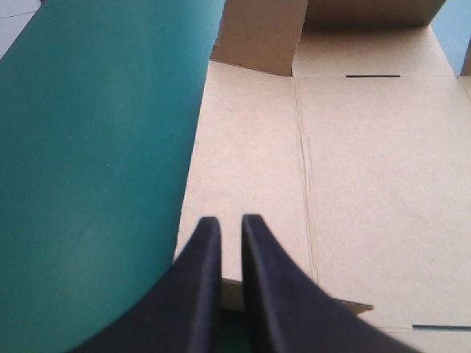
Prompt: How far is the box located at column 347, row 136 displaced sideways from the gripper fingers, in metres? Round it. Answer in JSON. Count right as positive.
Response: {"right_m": 0.12}

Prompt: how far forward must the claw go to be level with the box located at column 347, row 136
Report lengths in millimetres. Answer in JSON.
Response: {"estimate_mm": 256}

